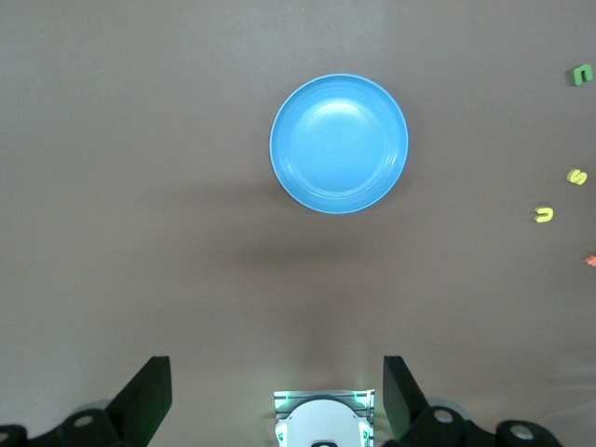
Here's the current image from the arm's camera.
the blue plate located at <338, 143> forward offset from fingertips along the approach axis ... 15in
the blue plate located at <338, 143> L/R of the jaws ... right
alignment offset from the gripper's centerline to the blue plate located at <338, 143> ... 3in right and 6in up
